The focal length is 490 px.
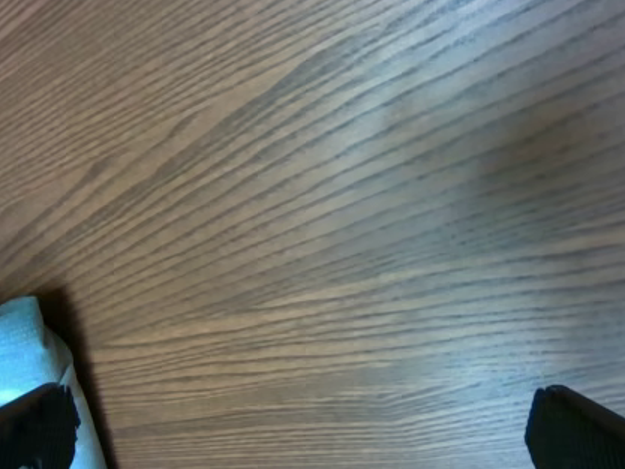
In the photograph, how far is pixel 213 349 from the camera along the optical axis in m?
0.325

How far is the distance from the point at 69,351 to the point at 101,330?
30mm

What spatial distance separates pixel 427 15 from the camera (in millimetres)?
218

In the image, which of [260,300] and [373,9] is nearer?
[373,9]

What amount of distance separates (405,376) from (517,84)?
0.167 metres

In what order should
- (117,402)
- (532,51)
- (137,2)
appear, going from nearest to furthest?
1. (532,51)
2. (137,2)
3. (117,402)

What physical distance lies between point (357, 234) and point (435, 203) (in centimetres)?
4.5

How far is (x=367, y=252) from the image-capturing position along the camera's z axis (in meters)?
0.265

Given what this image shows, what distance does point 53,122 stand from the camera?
0.308m

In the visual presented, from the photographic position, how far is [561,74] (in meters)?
0.208

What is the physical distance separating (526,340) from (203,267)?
190 mm

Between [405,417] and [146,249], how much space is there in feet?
0.636

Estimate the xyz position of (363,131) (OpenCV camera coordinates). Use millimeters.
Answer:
(25, -52, 244)

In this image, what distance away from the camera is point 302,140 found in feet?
0.841

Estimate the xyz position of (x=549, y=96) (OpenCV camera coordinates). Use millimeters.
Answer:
(103, -60, 213)

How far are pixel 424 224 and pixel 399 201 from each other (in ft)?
0.057

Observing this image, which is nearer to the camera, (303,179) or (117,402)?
(303,179)

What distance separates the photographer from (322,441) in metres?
0.318

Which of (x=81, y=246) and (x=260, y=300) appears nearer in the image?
(x=260, y=300)

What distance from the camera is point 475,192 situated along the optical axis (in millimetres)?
236

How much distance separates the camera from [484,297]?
25.1 centimetres

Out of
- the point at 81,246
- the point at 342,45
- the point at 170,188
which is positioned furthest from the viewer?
the point at 81,246

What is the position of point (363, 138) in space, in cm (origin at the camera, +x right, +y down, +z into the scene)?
(2.5, -4.8, 24.5)
